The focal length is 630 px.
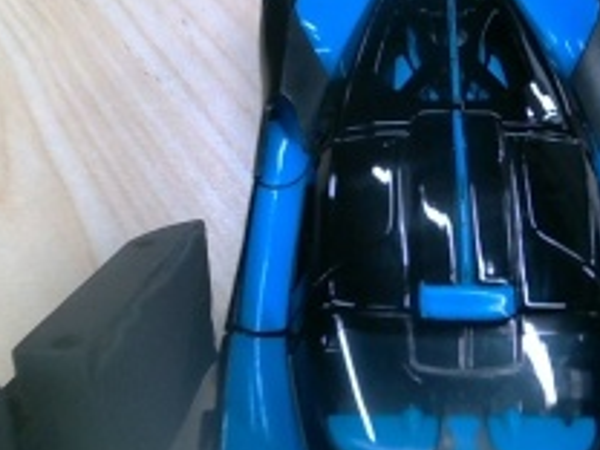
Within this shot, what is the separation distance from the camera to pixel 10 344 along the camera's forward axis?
119mm

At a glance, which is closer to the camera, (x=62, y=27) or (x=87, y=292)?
(x=87, y=292)

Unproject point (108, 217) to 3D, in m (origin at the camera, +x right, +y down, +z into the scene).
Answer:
(-0.037, -0.001, 0.129)

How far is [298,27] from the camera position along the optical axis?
89 millimetres

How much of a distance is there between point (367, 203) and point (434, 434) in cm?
2.8

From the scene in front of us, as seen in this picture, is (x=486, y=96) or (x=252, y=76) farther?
(x=252, y=76)

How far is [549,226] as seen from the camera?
7.3 centimetres

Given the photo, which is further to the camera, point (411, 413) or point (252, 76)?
point (252, 76)

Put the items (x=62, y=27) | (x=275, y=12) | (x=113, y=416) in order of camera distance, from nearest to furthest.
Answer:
1. (x=113, y=416)
2. (x=275, y=12)
3. (x=62, y=27)

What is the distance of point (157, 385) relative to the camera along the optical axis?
77 millimetres

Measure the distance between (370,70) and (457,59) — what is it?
0.039 ft

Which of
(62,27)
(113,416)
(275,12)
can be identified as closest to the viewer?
(113,416)

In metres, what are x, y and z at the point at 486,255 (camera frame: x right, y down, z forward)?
(0.022, 0.004, 0.073)

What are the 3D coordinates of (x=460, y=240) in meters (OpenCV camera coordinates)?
(0.019, 0.002, 0.074)

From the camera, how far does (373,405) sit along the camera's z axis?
0.232 ft

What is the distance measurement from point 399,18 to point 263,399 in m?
0.053

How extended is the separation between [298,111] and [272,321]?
2.9 cm

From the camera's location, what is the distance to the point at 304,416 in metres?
0.071

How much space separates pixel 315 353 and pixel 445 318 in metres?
0.016

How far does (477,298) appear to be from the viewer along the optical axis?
0.071 meters

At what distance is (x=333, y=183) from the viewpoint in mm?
81

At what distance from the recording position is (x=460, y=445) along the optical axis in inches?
2.65
